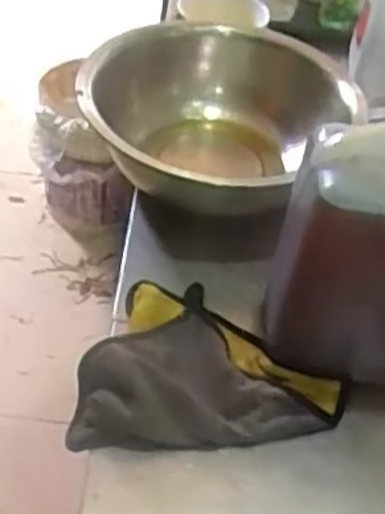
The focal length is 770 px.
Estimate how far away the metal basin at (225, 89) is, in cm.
95.8
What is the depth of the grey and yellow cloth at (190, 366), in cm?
74.7
